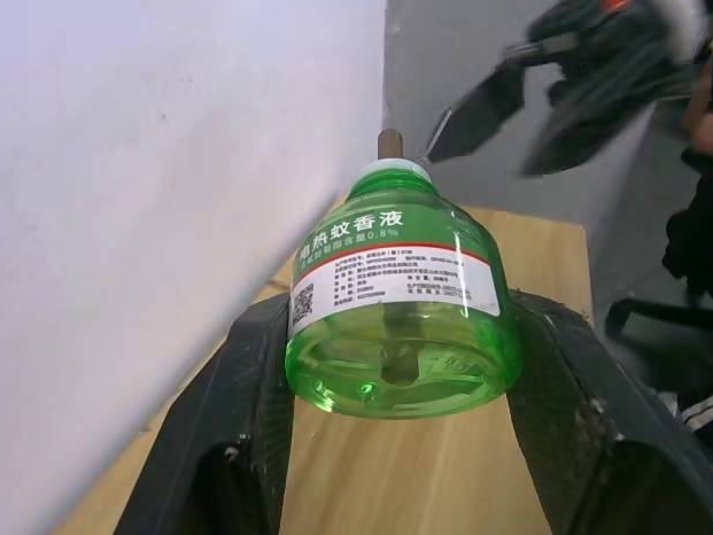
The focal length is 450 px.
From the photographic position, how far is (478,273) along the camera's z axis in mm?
76

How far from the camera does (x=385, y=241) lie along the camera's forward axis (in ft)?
0.245

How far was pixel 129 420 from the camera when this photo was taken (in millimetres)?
339

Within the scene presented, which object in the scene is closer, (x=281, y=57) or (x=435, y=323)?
(x=435, y=323)

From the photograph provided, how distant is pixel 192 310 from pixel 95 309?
97 millimetres

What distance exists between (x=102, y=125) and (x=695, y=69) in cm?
30.4

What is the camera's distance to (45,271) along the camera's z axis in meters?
0.257

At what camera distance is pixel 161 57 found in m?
0.307

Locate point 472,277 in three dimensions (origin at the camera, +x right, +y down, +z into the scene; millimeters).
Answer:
(19, 2, 75)

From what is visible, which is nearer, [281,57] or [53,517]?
[53,517]

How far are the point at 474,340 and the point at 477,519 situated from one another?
25.0 cm

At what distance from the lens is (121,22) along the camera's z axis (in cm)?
27.3

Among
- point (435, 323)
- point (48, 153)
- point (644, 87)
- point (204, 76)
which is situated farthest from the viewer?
point (204, 76)

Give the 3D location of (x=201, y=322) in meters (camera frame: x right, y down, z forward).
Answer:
(-0.137, 0.048, 0.401)

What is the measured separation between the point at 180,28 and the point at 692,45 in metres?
0.306

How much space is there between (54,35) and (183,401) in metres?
0.263

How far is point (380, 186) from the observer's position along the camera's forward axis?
9.9cm

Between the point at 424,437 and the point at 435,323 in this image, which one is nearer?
the point at 435,323

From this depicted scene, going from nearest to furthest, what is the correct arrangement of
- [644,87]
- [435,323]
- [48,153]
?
[435,323] < [644,87] < [48,153]

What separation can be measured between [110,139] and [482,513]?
0.327m

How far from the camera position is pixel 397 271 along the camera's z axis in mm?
71

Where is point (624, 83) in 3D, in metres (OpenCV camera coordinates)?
(0.101, -0.069, 0.167)

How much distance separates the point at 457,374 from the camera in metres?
0.080
